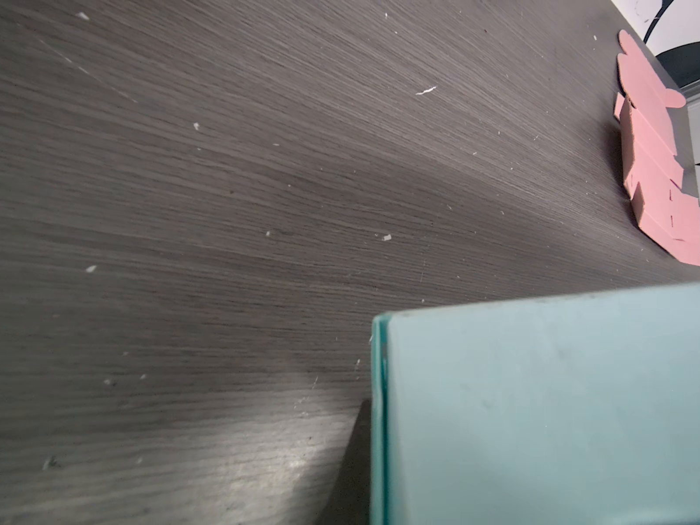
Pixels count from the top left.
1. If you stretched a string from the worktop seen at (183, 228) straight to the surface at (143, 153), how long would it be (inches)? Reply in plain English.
The direct distance between the worktop seen at (183, 228) and the surface at (143, 153) works out to 1.4 in.
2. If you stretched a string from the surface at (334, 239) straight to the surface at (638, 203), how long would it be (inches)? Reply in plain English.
The direct distance between the surface at (334, 239) and the surface at (638, 203) works out to 16.0 in.
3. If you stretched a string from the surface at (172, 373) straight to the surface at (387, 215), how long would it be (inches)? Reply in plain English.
The direct distance between the surface at (172, 373) and the surface at (387, 215) works out to 5.3 in.
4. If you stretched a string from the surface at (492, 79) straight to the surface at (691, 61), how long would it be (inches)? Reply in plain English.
The direct distance between the surface at (492, 79) and the surface at (691, 61) works out to 25.6 in.
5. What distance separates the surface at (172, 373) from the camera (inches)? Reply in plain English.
From the viewpoint of this photo, the surface at (172, 373) is 5.5 in away.
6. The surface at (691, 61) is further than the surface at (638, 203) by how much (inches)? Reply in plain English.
From the viewpoint, the surface at (691, 61) is farther than the surface at (638, 203) by approximately 6.6 in.
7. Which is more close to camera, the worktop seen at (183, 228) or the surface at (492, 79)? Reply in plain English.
In the comparison between the worktop seen at (183, 228) and the surface at (492, 79), the closer to the camera is the worktop seen at (183, 228).
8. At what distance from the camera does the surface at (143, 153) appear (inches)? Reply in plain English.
Judging by eye, the surface at (143, 153) is 5.6 in from the camera.
